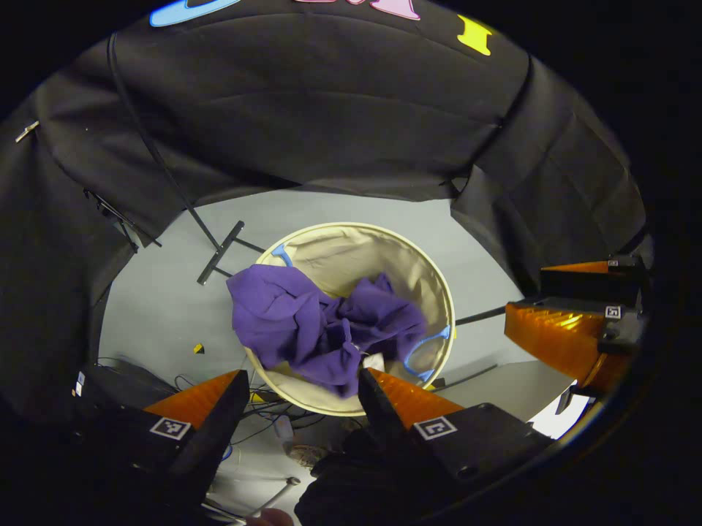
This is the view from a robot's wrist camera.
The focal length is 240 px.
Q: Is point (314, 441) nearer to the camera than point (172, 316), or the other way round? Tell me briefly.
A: That would be point (314, 441).
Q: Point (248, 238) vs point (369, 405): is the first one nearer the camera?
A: no
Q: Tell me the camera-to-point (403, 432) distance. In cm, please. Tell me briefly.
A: 7.3 centimeters, roughly.
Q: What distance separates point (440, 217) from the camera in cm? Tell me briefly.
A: 116.6 centimeters, roughly.
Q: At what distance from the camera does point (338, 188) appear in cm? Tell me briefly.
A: Close to 95.6 centimeters.
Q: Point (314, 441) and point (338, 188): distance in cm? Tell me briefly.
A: 101.6 centimeters or so.
